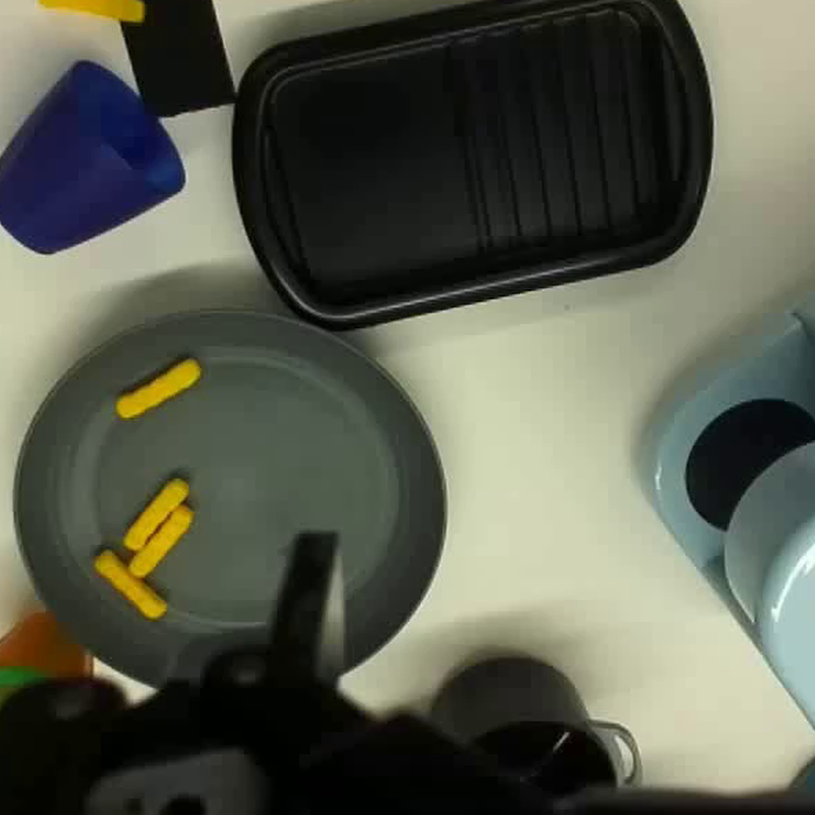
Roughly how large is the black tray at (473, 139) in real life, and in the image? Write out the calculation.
True size ≈ 25.9 cm
Edges: (238, 202), (709, 102)
Apparent size = √((709 - 238)² + (202 - 102)²) = 481 px
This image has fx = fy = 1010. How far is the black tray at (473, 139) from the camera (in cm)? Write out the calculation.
Distance from the camera = focal length · true size / apparent size = 1010 · 25.9 / 481 = 54.4 cm
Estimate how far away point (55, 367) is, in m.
0.59
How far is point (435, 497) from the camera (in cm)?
60.7
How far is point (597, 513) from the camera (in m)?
0.65
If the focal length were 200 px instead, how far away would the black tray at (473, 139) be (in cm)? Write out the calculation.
Distance from the camera = focal length · true size / apparent size = 200 · 25.9 / 481 = 10.8 cm
